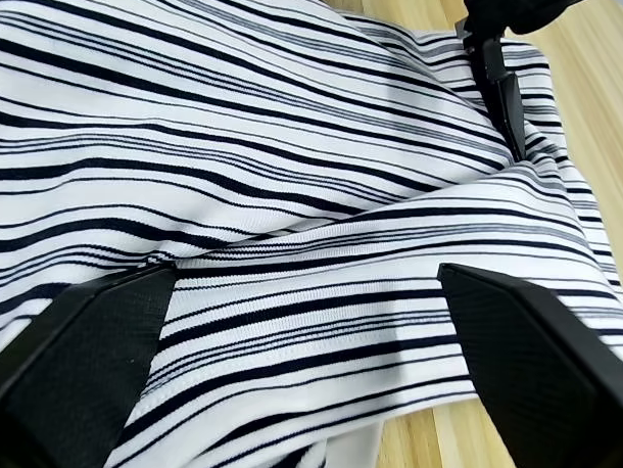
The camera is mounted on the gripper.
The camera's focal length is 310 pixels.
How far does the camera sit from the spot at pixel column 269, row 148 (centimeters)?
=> I'd say 13 centimeters.
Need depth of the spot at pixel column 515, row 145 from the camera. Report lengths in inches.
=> It's about 8 inches away.
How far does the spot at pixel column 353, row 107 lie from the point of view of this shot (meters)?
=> Estimated at 0.17 meters.
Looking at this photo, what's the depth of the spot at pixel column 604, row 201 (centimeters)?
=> That's 23 centimeters.
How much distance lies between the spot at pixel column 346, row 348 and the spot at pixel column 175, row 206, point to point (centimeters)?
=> I'd say 8 centimeters.
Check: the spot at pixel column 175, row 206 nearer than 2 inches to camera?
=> Nope.
